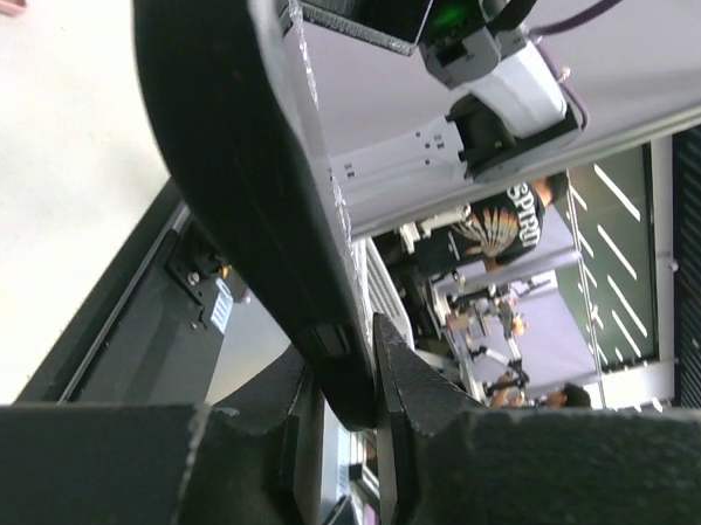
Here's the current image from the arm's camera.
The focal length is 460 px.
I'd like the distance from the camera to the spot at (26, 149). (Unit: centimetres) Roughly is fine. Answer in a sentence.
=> The spot at (26, 149) appears at a camera distance of 39 cm.
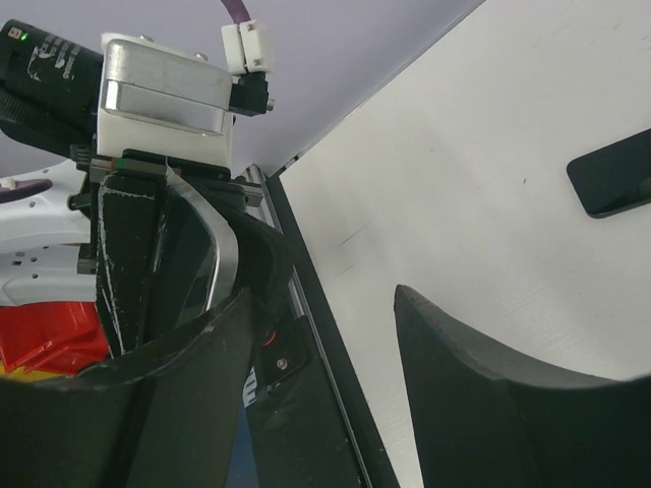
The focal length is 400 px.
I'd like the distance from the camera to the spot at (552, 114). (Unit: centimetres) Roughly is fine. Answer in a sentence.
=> The spot at (552, 114) appears at a camera distance of 44 cm.
